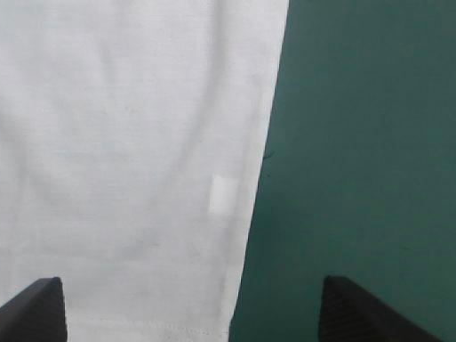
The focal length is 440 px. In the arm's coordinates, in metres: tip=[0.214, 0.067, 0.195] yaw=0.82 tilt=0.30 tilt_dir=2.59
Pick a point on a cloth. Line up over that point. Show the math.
Cloth: at (84, 137)
Spot straight below the gripper: (200, 239)
Gap right in the image ≈ -0.063 m
Gap up in the image ≈ 0.053 m
Image right, in the arm's axes = (cos(yaw), sin(yaw)) = (cos(0.82), sin(0.82)) = (0.682, 0.731)
Image up, in the arm's axes = (-sin(yaw), cos(yaw)) = (-0.731, 0.682)
Move = gap right × image right + gap up × image up = -0.063 × (0.682, 0.731) + 0.053 × (-0.731, 0.682) = (-0.082, -0.010) m
New position = tip + move = (0.214, 0.067) + (-0.082, -0.010) = (0.132, 0.057) m
Length of the move = √((-0.082)² + (-0.010)²) = 0.083 m
Lined up already (within 0.02 m)? 0.083 ≥ 0.02, so no
